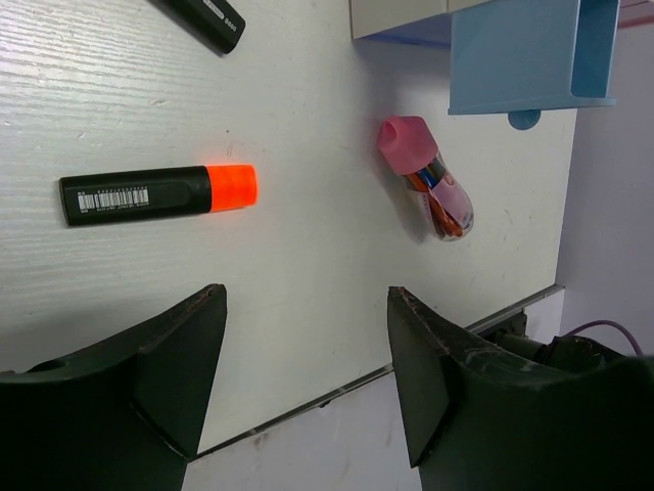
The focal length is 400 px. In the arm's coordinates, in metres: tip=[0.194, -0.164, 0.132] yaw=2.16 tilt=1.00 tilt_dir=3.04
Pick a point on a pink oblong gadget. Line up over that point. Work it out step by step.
Pink oblong gadget: at (407, 143)
Going straight down, the gripper lands at: (167, 251)
Error right in the image ≈ 0.181 m
Error up in the image ≈ 0.069 m
Image right, in the arm's axes = (cos(yaw), sin(yaw)) = (cos(2.16), sin(2.16)) = (-0.556, 0.831)
Image up, in the arm's axes = (-sin(yaw), cos(yaw)) = (-0.831, -0.556)
Move = error right × image right + error up × image up = 0.181 × (-0.556, 0.831) + 0.069 × (-0.831, -0.556) = (-0.158, 0.112) m
Target = tip + move = (0.194, -0.164) + (-0.158, 0.112) = (0.036, -0.052) m
Length of the move = √((-0.158)² + 0.112²) = 0.194 m
Already lined up (within 0.02 m)? 0.194 ≥ 0.02, so no
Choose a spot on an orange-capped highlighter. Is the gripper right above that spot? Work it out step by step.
Orange-capped highlighter: at (157, 193)
Going straight down, the gripper lands at: (167, 251)
Error right in the image ≈ -0.009 m
Error up in the image ≈ 0.035 m
Image right, in the arm's axes = (cos(yaw), sin(yaw)) = (cos(2.16), sin(2.16)) = (-0.556, 0.831)
Image up, in the arm's axes = (-sin(yaw), cos(yaw)) = (-0.831, -0.556)
Move = error right × image right + error up × image up = -0.009 × (-0.556, 0.831) + 0.035 × (-0.831, -0.556) = (-0.024, -0.027) m
Target = tip + move = (0.194, -0.164) + (-0.024, -0.027) = (0.170, -0.191) m
Length of the move = √((-0.024)² + (-0.027)²) = 0.036 m
Lined up (within 0.02 m)? 0.036 ≥ 0.02, so no
